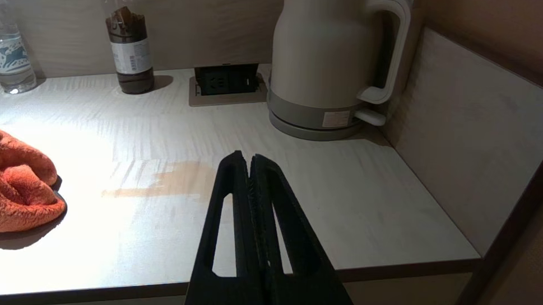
Does a rightward nudge carry the brownish stain away from the centre or toward the centre of the image? toward the centre
If the photo were mistakenly rotated 180 degrees and then flipped top-to-bottom, which side of centre would the brownish stain be on, right or left? right
